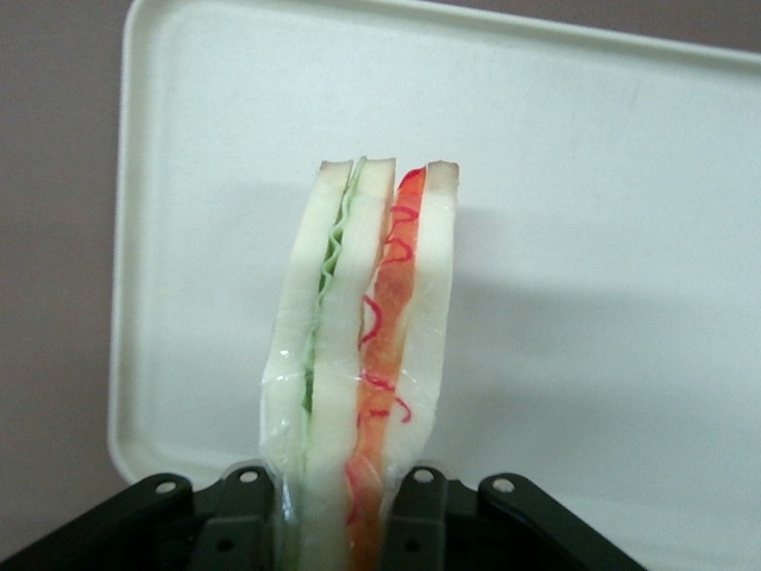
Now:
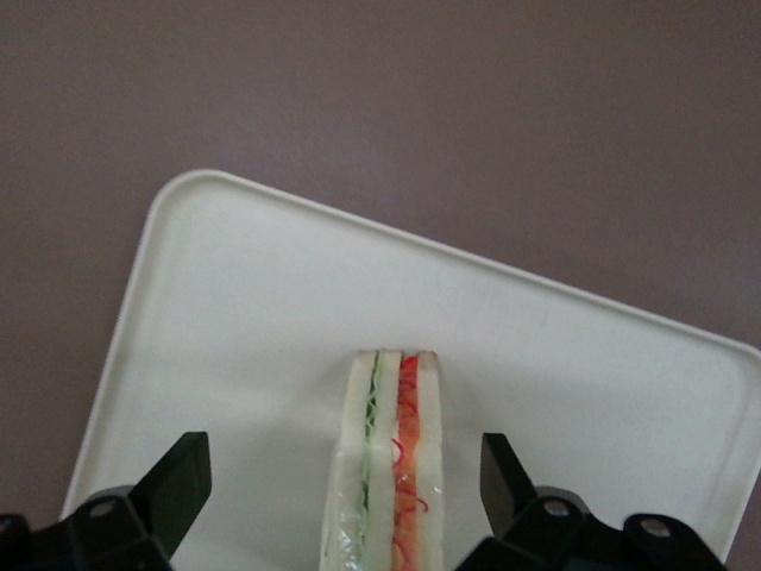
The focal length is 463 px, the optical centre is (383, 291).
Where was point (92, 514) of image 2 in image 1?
on the gripper
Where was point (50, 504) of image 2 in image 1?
[101, 400]
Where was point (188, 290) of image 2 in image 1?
[192, 137]
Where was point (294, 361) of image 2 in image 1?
hidden
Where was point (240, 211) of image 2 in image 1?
[233, 23]
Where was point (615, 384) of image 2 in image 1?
[735, 171]
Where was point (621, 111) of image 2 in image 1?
out of view
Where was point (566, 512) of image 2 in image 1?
on the gripper
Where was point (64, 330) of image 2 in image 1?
[67, 209]
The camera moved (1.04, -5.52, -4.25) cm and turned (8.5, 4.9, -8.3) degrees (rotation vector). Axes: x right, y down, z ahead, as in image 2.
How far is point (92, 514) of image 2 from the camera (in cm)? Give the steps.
Match in image 1: it moves with the camera, so can't triangulate
Depth: about 10.2 cm
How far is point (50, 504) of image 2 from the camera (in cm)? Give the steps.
Match in image 1: (101, 400)
Lens distortion: small
With the camera's turn undone = (101, 400) rotated by (-8.5, -4.9, 8.3) degrees = (10, 434)
Parallax in y = 434 - 504 = -70 px
Pixels from centre = 434 - 291 = 143 px
Depth = (focal length * move down - pixels from centre * move ahead) / parallax = (463 * (-5.52) - 143 * (-4.25)) / (-70) = (-2555.76 - (-607.75)) / (-70) = -1948.01 / (-70) = 27.8 cm
